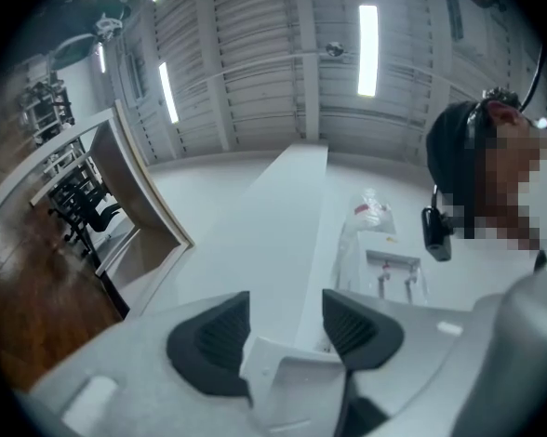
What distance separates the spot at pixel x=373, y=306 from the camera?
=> From the viewpoint of this photo, the spot at pixel x=373, y=306 is 5.7 cm away.
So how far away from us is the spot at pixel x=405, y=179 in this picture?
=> The distance from the camera to the spot at pixel x=405, y=179 is 133.3 cm.
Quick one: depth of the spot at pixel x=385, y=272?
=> The spot at pixel x=385, y=272 appears at a camera distance of 35.6 cm.
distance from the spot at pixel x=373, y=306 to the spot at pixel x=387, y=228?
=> In the real scene, the spot at pixel x=373, y=306 and the spot at pixel x=387, y=228 are separated by 70.8 cm, point to point.
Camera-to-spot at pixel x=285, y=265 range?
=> The camera sees the spot at pixel x=285, y=265 at a depth of 50.1 cm.
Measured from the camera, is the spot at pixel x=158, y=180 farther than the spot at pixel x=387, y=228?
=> Yes.
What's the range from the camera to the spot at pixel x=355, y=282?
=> The depth of the spot at pixel x=355, y=282 is 39.7 cm.
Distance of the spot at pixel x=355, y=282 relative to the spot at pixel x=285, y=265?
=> The real-world distance between the spot at pixel x=285, y=265 and the spot at pixel x=355, y=282 is approximately 25.5 cm.
